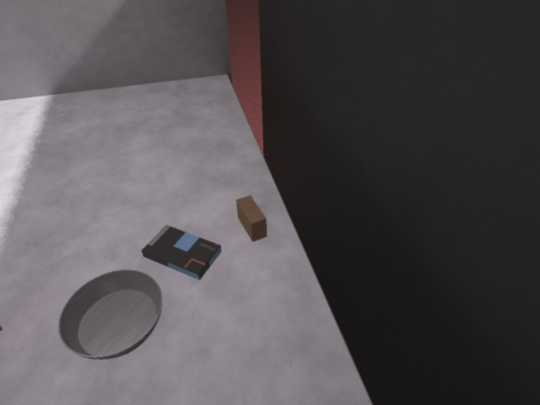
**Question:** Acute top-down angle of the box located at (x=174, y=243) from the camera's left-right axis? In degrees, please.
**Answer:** 26

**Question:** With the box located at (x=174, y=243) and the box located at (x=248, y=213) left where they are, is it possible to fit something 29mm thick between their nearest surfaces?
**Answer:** Yes.

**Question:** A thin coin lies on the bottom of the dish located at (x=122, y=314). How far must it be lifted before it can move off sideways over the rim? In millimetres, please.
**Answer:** 26

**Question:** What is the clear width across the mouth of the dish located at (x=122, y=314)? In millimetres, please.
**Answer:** 113

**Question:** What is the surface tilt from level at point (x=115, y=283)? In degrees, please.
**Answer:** 65

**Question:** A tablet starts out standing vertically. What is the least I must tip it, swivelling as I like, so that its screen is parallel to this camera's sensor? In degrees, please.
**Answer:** 42

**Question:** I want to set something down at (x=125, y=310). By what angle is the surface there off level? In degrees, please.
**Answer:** 0

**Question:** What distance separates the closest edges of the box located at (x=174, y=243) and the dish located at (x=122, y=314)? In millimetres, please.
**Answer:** 39

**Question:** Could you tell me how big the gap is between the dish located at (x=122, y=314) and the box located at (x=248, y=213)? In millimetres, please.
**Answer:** 147

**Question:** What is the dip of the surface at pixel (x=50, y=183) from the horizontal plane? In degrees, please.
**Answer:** 0

